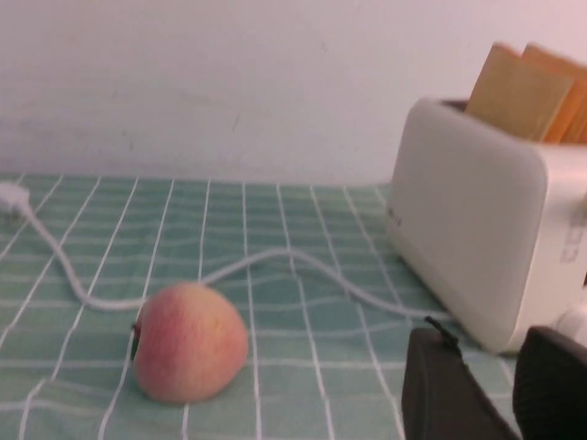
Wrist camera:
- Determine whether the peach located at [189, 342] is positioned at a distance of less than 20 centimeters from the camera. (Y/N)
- N
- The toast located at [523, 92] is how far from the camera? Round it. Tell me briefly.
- The range from the camera to the toast located at [523, 92] is 46 centimeters.
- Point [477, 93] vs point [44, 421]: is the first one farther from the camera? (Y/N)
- Y
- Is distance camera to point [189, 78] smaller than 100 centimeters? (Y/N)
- Y
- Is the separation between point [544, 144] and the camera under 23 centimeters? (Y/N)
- N
